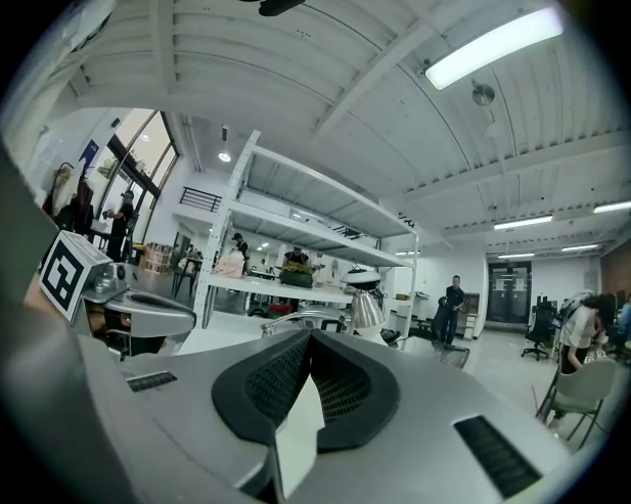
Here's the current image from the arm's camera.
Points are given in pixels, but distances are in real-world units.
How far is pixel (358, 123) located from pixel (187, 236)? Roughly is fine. Around 7.4 metres.
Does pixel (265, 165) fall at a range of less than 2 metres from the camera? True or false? True.
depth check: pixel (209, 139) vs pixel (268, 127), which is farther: pixel (209, 139)
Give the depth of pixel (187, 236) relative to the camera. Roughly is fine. Estimated at 5.6 metres.
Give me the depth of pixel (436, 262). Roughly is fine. Roughly 4.1 metres.
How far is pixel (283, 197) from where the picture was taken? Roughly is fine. Close to 1.5 metres.
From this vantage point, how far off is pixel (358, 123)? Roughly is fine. Roughly 1.4 metres from the viewpoint.
